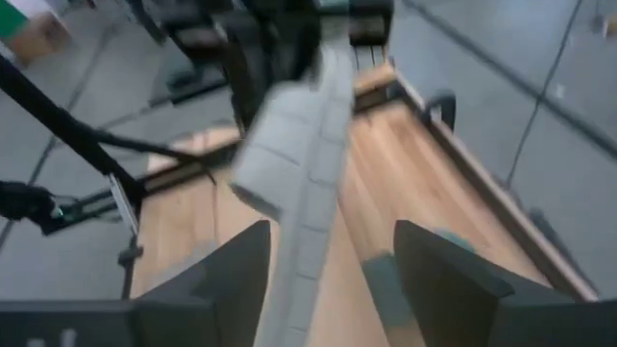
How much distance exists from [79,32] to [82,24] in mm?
172

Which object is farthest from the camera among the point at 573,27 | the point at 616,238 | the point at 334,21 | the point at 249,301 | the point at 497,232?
the point at 573,27

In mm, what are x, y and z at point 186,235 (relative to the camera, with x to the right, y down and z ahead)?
(-276, 140, 715)

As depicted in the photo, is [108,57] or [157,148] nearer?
[157,148]

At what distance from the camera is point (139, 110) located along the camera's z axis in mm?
2914

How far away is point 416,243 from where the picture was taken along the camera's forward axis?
0.291 feet

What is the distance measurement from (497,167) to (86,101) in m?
3.883

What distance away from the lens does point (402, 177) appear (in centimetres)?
66.2

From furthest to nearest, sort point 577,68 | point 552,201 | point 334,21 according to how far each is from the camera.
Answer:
point 577,68 → point 552,201 → point 334,21

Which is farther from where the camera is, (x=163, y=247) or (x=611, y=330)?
(x=163, y=247)

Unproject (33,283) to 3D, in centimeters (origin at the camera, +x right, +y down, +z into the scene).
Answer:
(-164.4, 66.1, 185.9)

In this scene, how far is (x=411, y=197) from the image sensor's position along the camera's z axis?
2.052ft

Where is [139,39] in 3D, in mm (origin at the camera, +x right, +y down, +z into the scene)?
(-2262, -1786, 4192)

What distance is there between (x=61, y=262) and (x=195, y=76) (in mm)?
1676

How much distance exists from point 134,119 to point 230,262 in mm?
3215

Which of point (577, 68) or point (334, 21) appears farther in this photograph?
point (577, 68)

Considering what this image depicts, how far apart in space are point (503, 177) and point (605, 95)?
2.585 ft

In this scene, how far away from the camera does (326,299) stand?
0.395 meters

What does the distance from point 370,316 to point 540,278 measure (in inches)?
11.85

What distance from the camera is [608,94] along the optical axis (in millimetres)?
1693

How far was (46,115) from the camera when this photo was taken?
0.613 meters

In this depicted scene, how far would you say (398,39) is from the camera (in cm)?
260.0

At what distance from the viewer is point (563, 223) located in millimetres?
1331
